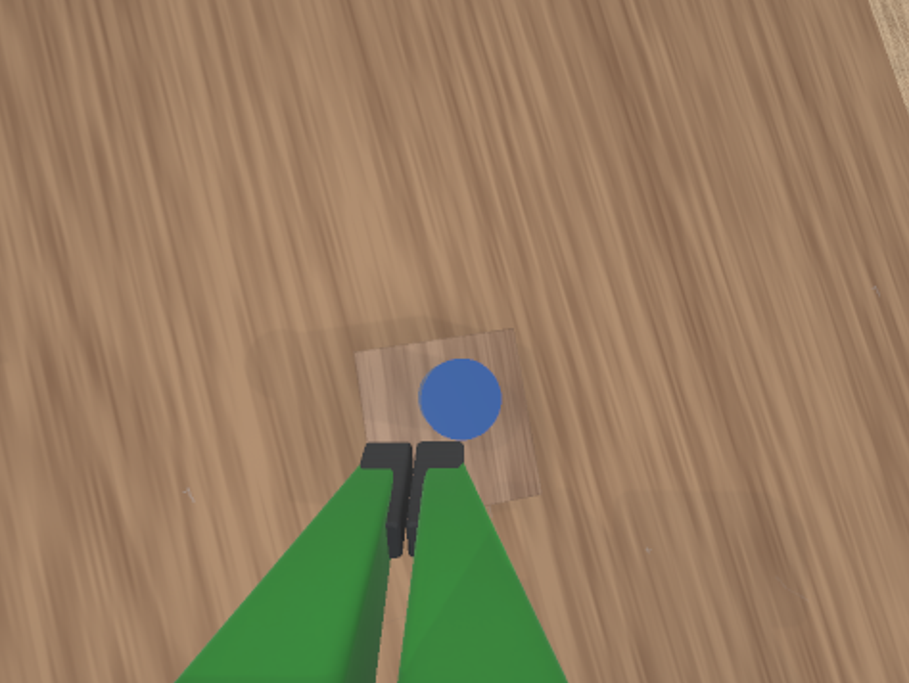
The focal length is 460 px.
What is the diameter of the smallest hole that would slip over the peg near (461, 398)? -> 26 mm
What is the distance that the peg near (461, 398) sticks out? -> 18 mm
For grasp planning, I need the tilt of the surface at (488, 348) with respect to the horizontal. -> 0°
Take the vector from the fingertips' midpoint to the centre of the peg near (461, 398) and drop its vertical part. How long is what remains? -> 20 mm
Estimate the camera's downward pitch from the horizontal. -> 81°
